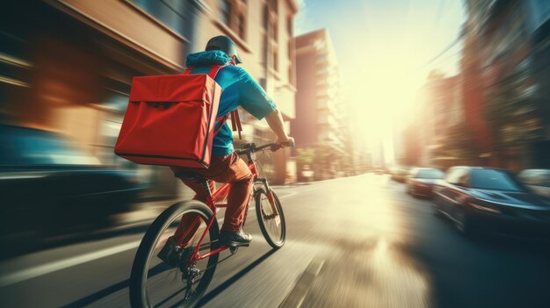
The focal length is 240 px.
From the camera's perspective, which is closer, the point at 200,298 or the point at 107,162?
the point at 200,298

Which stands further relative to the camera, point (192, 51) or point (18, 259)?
point (192, 51)

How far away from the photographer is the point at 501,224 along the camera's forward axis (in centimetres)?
338

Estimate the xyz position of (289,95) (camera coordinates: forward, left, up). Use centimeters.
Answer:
(2188, -133, 541)

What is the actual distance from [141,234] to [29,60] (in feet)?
18.7

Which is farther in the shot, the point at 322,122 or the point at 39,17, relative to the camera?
the point at 322,122

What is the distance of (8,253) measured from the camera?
98.9 inches

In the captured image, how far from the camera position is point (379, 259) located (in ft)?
8.88

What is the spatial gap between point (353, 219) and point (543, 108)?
12.5 m

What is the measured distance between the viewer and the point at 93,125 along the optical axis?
22.7 ft

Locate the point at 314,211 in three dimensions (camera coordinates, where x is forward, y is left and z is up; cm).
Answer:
(574, -96, -138)

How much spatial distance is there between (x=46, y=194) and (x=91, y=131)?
505 cm

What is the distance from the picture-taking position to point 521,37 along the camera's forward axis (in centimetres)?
1247

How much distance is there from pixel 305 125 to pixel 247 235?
44883 mm

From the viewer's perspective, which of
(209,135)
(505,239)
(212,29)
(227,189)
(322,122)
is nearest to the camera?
(209,135)

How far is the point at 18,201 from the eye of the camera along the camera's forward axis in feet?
8.14

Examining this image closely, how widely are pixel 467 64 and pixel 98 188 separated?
915 inches

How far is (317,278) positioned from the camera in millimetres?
2178

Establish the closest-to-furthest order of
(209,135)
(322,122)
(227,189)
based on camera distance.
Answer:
(209,135), (227,189), (322,122)

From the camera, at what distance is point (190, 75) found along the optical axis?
1332mm

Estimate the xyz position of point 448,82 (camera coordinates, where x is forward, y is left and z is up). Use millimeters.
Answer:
(23562, -17164, 7126)

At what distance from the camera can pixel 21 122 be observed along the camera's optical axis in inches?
220

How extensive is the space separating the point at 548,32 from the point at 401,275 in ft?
48.7
